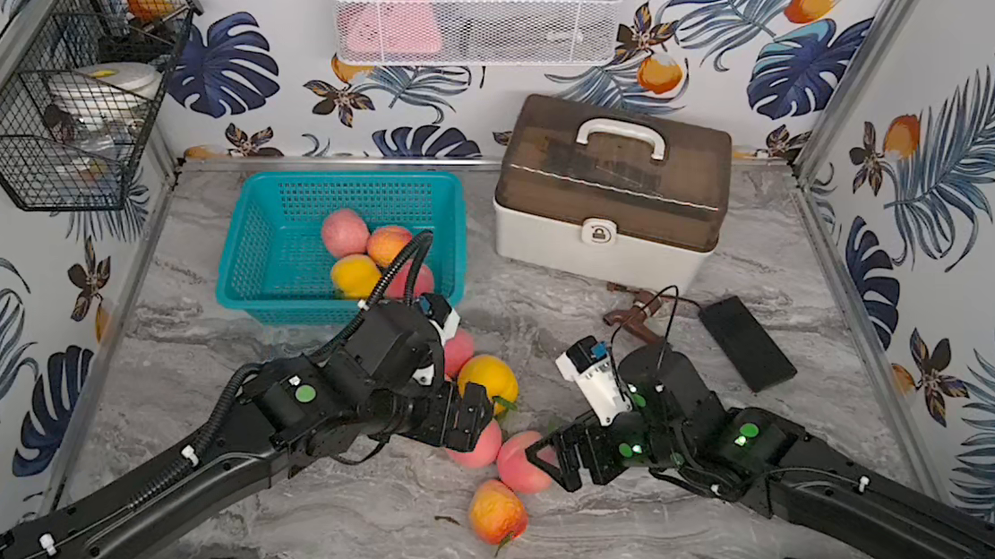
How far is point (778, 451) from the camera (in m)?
0.572
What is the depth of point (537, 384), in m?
0.964
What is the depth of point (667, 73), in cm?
112.6
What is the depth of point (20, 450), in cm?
86.3
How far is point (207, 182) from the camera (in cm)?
121.9
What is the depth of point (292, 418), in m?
0.515
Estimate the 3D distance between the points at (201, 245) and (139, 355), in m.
0.218
